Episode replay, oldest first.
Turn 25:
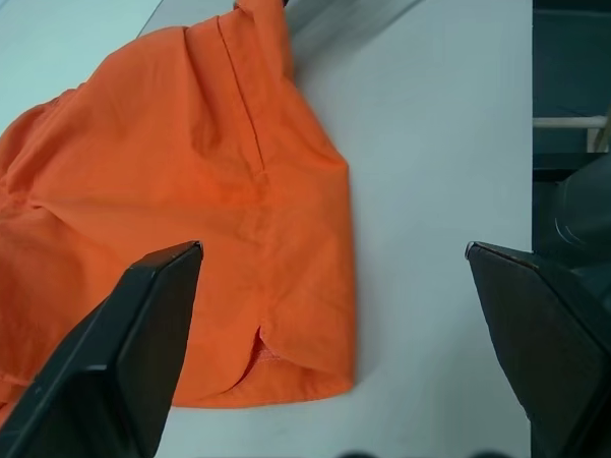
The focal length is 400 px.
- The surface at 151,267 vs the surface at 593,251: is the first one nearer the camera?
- Yep.
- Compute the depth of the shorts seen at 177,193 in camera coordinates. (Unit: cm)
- Roughly 27.5 cm.
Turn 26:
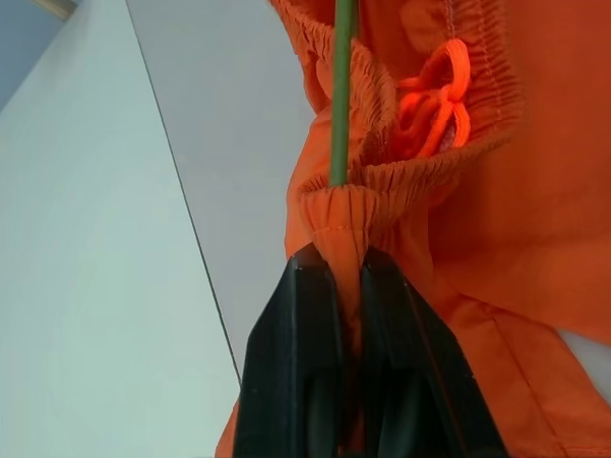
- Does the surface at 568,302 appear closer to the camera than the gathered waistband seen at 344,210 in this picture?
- Nope.
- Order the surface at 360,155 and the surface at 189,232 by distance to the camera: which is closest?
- The surface at 360,155.
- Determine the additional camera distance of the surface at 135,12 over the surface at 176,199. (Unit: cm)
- Roughly 12.6 cm.
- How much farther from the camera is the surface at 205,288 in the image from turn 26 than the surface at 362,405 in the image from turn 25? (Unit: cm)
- 15.8 cm.
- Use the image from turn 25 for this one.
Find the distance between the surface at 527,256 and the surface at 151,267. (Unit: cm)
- Roughly 7.5 cm.
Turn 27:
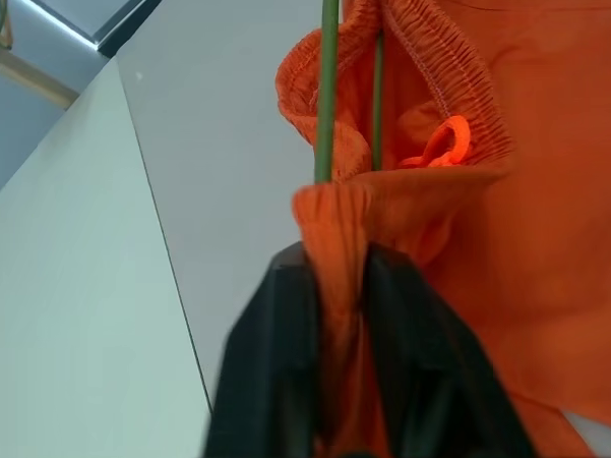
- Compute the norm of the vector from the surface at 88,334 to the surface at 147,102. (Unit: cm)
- Roughly 28.9 cm.
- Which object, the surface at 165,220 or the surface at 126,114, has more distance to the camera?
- The surface at 126,114.
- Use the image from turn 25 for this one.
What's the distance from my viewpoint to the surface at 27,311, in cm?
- Roughly 24.2 cm.
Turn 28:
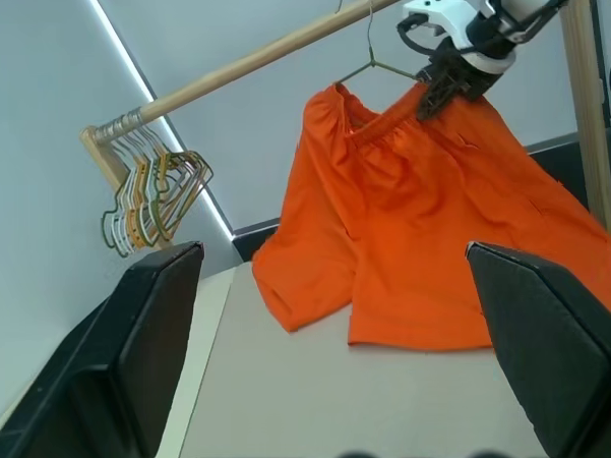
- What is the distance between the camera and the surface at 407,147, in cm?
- Roughly 51.4 cm.
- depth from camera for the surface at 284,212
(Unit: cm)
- Roughly 60.4 cm.
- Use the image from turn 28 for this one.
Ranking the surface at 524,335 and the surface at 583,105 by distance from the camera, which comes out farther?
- The surface at 583,105.
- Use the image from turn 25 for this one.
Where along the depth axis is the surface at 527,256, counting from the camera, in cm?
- Roughly 8.2 cm.
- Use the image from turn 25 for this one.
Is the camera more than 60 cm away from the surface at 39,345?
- Nope.
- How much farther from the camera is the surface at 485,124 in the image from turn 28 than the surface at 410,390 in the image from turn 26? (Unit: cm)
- 39.8 cm.
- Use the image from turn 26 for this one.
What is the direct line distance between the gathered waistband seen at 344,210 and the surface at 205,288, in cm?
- Roughly 27.2 cm.
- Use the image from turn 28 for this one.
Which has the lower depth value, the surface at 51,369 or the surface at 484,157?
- The surface at 51,369.
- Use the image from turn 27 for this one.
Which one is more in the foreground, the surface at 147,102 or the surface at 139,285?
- The surface at 139,285.
